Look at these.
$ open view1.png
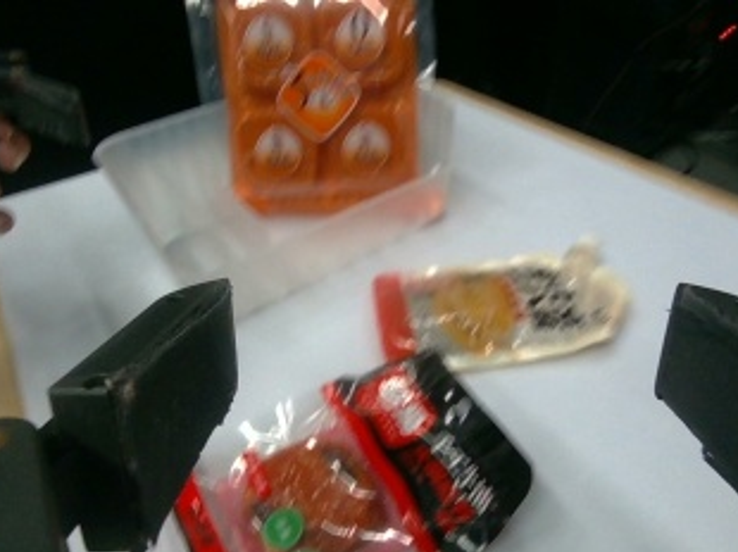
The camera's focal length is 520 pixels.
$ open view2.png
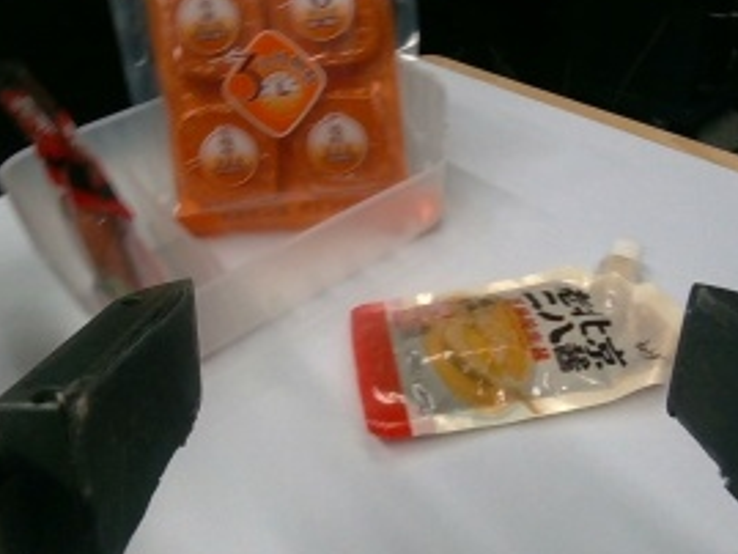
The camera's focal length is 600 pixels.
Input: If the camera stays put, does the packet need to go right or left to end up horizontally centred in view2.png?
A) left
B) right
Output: A)
